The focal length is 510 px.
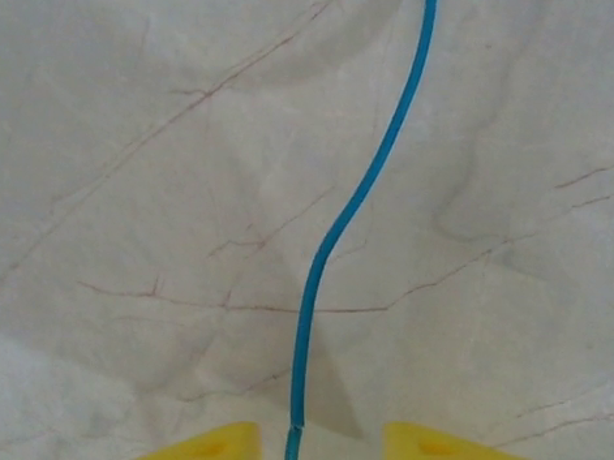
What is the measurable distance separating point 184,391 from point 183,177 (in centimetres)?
4.2

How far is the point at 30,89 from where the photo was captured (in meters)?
0.102

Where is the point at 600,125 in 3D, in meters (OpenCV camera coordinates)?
(0.049, -0.017, 0.085)

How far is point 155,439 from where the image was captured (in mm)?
103

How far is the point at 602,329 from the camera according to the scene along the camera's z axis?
0.087 meters

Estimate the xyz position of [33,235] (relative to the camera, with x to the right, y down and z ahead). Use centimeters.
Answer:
(-5.5, 0.1, 10.4)

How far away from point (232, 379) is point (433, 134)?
59mm

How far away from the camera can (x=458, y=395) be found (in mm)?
92

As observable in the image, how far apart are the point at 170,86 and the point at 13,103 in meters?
0.033

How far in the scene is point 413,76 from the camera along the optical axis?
0.293 feet

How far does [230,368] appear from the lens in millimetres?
99

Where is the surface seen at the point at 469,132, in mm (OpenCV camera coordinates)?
(28, -17, 88)

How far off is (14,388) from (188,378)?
0.129 feet

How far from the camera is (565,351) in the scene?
0.088 meters

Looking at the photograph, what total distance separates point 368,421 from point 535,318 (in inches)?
1.41

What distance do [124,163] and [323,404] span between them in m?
0.060

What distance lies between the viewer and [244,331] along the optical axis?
98 mm

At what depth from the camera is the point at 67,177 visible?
0.333 feet
